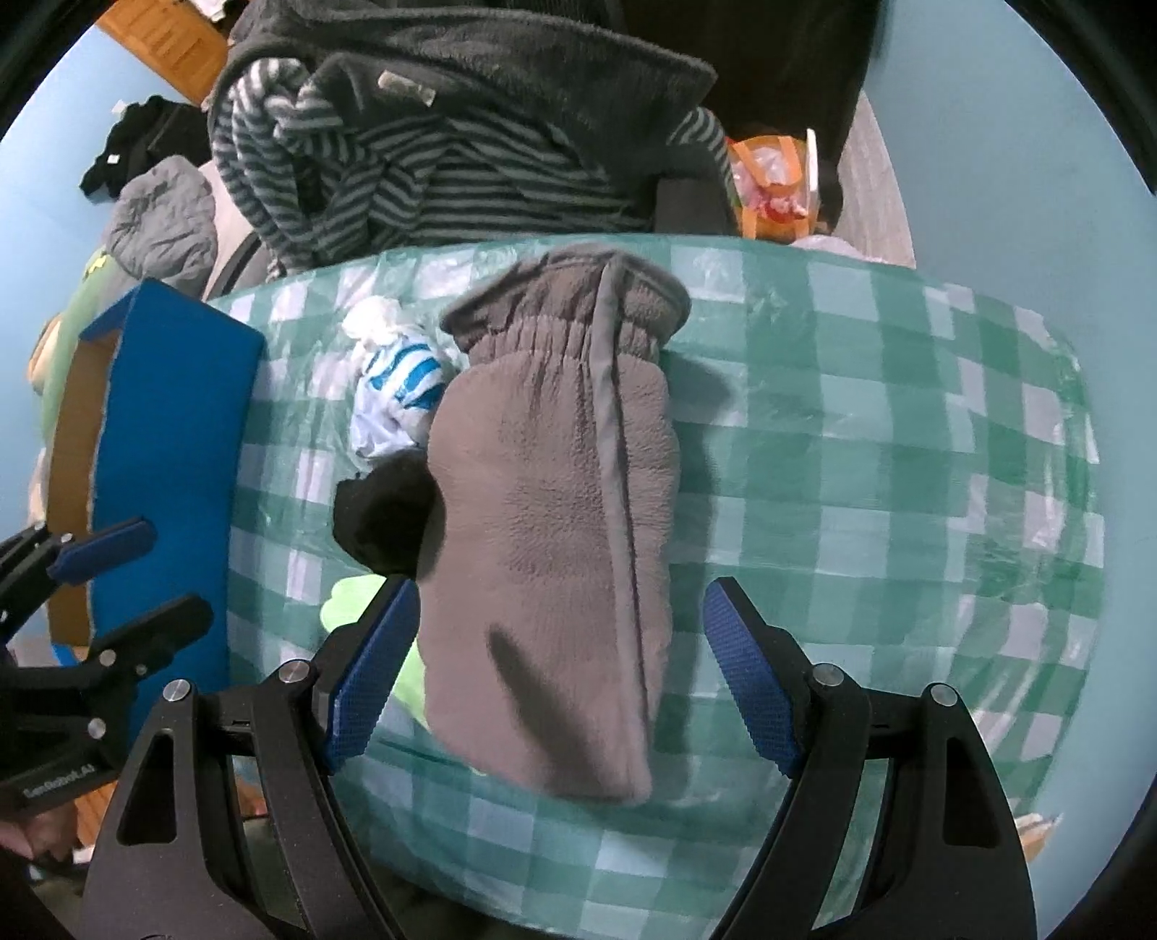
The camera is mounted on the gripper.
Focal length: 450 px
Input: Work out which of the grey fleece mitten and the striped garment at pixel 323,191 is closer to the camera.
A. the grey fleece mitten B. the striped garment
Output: A
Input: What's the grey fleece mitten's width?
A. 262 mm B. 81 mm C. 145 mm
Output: B
